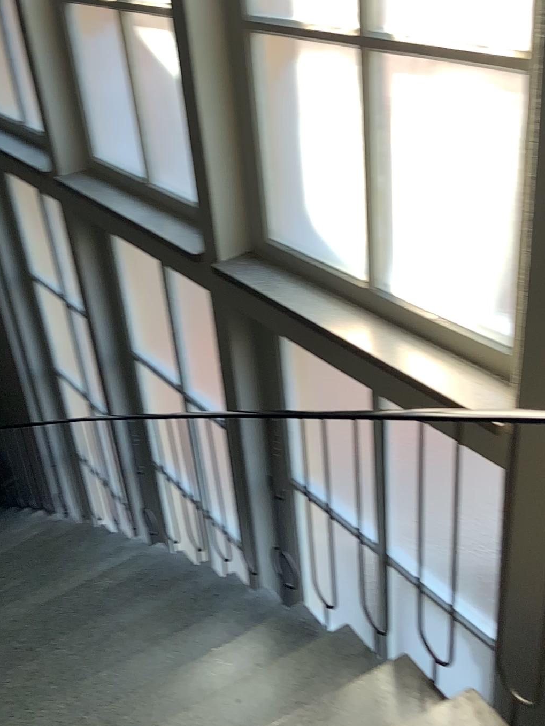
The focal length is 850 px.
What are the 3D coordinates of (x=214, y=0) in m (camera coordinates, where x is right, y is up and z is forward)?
(-0.21, 1.30, 3.03)

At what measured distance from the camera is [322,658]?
2868 mm

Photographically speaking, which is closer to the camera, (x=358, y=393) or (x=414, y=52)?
(x=414, y=52)

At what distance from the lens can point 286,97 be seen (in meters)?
3.01

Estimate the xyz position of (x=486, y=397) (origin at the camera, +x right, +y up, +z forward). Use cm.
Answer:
(62, -10, 247)

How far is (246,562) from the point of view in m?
4.02

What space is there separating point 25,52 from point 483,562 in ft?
11.0

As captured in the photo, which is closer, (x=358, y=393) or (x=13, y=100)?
(x=358, y=393)

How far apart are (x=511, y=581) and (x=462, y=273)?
3.01 ft

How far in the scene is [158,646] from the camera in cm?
336

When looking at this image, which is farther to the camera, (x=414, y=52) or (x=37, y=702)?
(x=37, y=702)

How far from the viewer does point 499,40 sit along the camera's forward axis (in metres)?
2.14

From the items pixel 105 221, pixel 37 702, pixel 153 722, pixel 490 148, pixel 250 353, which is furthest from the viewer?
pixel 105 221

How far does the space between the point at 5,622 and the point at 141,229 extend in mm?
2162

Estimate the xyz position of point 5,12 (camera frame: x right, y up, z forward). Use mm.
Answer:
(-1381, 1814, 4361)

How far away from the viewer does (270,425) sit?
3.77 metres

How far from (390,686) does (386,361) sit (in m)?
0.97

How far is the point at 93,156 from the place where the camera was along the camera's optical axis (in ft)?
14.7

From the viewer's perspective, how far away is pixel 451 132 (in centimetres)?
239

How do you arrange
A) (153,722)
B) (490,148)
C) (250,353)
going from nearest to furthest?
(490,148) → (153,722) → (250,353)

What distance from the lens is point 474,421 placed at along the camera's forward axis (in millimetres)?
2453

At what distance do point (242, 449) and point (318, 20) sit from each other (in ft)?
6.23

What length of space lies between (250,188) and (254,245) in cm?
22
